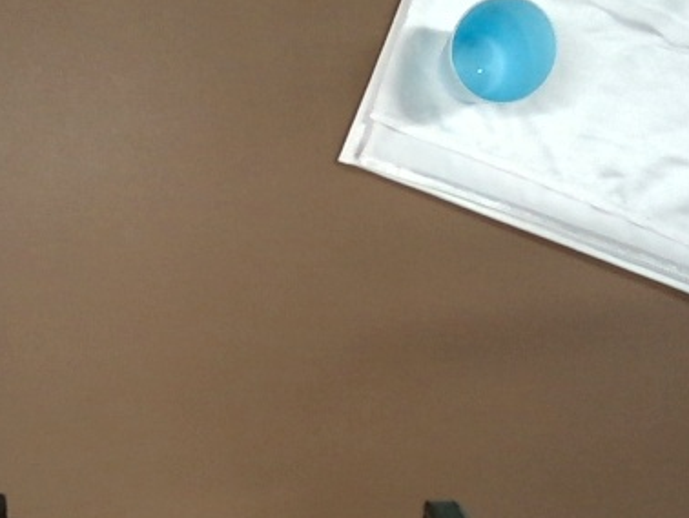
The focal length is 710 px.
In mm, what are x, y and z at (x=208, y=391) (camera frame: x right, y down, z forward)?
(-121, 117, 613)

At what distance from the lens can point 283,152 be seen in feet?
1.952

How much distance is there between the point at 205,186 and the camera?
59.2 cm

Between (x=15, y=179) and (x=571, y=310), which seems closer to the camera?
(x=15, y=179)

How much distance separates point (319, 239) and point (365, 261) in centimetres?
4.3

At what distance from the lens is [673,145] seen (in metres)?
0.619

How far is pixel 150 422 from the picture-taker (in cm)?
61.2

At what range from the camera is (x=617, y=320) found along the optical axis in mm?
638

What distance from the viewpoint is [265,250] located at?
1.979 ft

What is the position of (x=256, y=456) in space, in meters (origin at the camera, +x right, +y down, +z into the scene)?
(-0.080, 0.177, 0.624)

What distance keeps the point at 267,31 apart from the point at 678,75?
340 mm

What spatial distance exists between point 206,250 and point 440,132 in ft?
0.720

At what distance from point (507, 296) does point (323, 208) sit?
0.576 feet

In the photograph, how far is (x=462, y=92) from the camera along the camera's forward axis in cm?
59.9

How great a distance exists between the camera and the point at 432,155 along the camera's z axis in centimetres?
60.1

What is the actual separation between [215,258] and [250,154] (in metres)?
0.093

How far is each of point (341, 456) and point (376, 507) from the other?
0.058m

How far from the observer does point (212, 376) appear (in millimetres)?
612

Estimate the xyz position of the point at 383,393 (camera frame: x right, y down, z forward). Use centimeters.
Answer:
(3.2, 11.8, 62.7)
